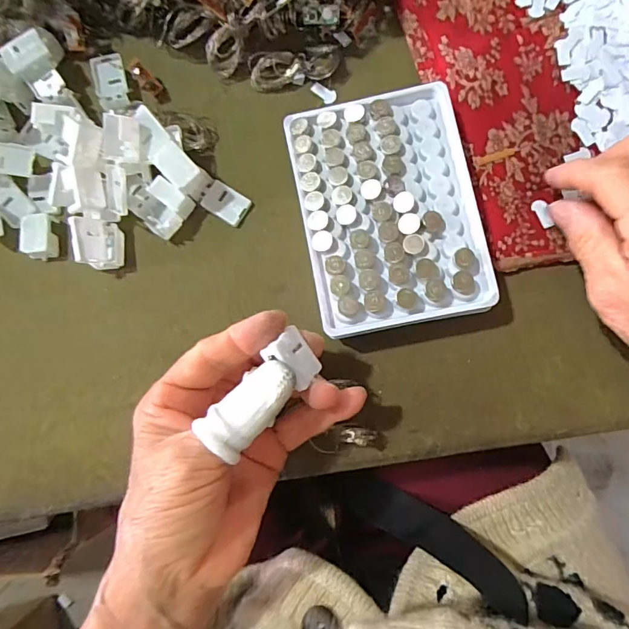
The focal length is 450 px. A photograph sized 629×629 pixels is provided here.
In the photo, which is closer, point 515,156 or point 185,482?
point 185,482

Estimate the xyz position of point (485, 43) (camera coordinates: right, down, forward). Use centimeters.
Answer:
(10.5, -16.5, 27.8)

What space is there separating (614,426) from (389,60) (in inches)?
10.19

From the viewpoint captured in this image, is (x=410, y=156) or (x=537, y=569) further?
(x=537, y=569)

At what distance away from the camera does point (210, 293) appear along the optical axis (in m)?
0.277

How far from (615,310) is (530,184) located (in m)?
0.093

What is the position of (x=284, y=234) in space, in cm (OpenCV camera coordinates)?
(-1.9, -4.9, 28.2)

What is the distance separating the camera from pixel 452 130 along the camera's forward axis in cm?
25.4

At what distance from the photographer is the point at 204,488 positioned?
19.0cm

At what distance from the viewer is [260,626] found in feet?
0.832

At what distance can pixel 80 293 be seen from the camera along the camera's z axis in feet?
0.934

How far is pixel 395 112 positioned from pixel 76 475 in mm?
282

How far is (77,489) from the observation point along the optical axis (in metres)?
0.268

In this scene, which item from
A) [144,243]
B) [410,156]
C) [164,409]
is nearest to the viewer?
[164,409]

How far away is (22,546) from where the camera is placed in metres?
0.780

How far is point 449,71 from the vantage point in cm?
27.4

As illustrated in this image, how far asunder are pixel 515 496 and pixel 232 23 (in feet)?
1.166

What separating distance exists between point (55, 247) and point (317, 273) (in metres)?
0.170

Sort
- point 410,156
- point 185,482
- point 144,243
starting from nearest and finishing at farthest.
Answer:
point 185,482 → point 410,156 → point 144,243

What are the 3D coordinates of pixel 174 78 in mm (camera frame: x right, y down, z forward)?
(-93, -156, 301)

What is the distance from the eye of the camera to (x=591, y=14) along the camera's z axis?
0.276m

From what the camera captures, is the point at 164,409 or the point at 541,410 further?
the point at 541,410

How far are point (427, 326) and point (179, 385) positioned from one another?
146 millimetres
